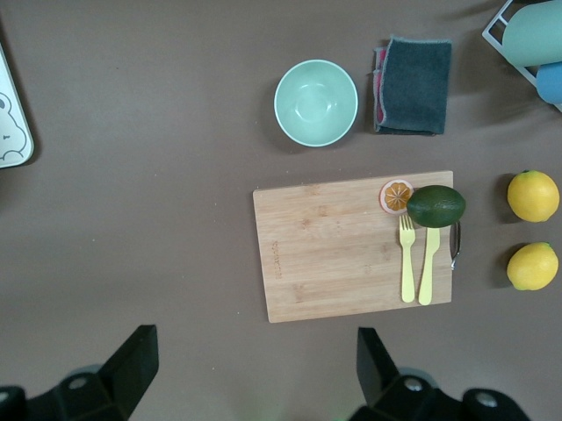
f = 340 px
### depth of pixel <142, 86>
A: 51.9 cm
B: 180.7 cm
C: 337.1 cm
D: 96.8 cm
A: 51.9 cm

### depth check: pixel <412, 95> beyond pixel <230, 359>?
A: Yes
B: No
B: No

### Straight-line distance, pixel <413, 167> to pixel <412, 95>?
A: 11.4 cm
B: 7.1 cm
A: 11.4 cm

